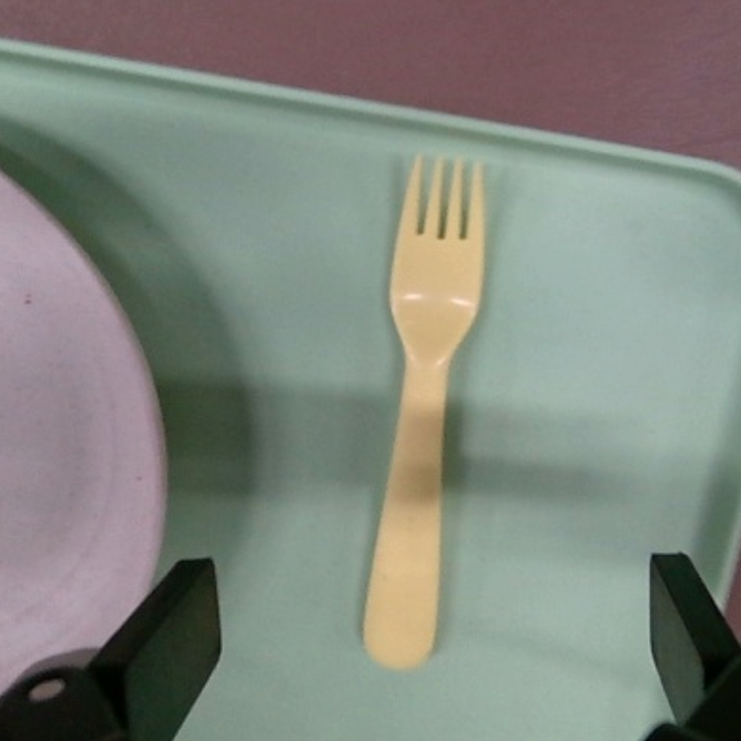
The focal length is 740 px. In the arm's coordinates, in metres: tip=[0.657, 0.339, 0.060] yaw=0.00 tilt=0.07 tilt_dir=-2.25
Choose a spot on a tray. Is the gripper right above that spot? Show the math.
Tray: at (620, 367)
Going straight down, the gripper lands at: (453, 467)
Gap right in the picture ≈ 0.048 m
Gap up in the picture ≈ 0.031 m
Picture right, in the arm's axes = (cos(yaw), sin(yaw)) = (cos(0.00), sin(0.00)) = (1.000, 0.000)
Picture up, in the arm's axes = (-sin(yaw), cos(yaw)) = (0.000, 1.000)
Move = gap right × picture right + gap up × picture up = 0.048 × (1.000, 0.000) + 0.031 × (0.000, 1.000) = (0.048, 0.031) m
Goal = tip + move = (0.657, 0.339) + (0.048, 0.031) = (0.705, 0.370) m
Distance to move = √(0.048² + 0.031²) = 0.057 m
Lined up (within 0.02 m)? 0.057 ≥ 0.02, so no
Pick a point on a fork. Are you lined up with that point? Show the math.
Fork: at (437, 253)
Going straight down, the gripper lands at: (453, 467)
Gap right in the picture ≈ -0.003 m
Gap up in the picture ≈ 0.065 m
Picture right, in the arm's axes = (cos(yaw), sin(yaw)) = (cos(0.00), sin(0.00)) = (1.000, 0.000)
Picture up, in the arm's axes = (-sin(yaw), cos(yaw)) = (0.000, 1.000)
Move = gap right × picture right + gap up × picture up = -0.003 × (1.000, 0.000) + 0.065 × (0.000, 1.000) = (-0.003, 0.065) m
Goal = tip + move = (0.657, 0.339) + (-0.003, 0.065) = (0.654, 0.404) m
Distance to move = √((-0.003)² + 0.065²) = 0.065 m
Lined up (within 0.02 m)? 0.065 ≥ 0.02, so no
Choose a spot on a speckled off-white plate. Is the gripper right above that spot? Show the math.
Speckled off-white plate: at (19, 485)
Going straight down, the gripper lands at: (453, 467)
Gap right in the picture ≈ -0.132 m
Gap up in the picture ≈ -0.005 m
Picture right, in the arm's axes = (cos(yaw), sin(yaw)) = (cos(0.00), sin(0.00)) = (1.000, 0.000)
Picture up, in the arm's axes = (-sin(yaw), cos(yaw)) = (0.000, 1.000)
Move = gap right × picture right + gap up × picture up = -0.132 × (1.000, 0.000) + (-0.005) × (0.000, 1.000) = (-0.132, -0.005) m
Goal = tip + move = (0.657, 0.339) + (-0.132, -0.005) = (0.525, 0.334) m
Distance to move = √((-0.132)² + (-0.005)²) = 0.132 m
Lined up (within 0.02 m)? 0.132 ≥ 0.02, so no
